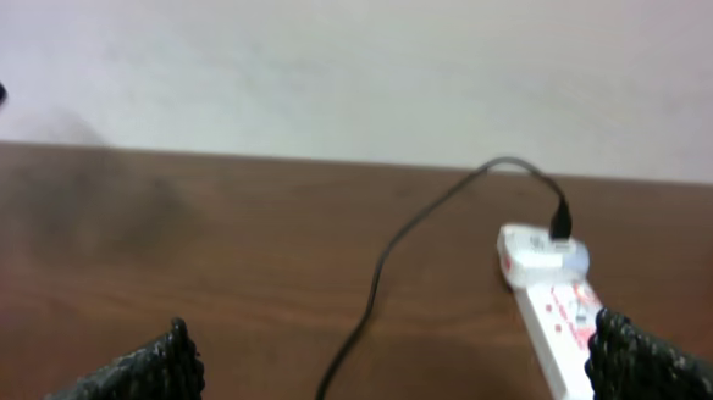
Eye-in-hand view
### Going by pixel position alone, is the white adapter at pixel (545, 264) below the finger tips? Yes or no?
No.

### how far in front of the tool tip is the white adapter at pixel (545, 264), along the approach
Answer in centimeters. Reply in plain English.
I'd say 21.7 centimeters.

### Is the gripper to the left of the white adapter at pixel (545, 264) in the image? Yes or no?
yes

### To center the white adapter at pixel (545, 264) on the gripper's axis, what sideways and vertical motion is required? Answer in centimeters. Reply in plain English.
The gripper should go 13.3 centimeters to the right and 10.3 centimeters down.

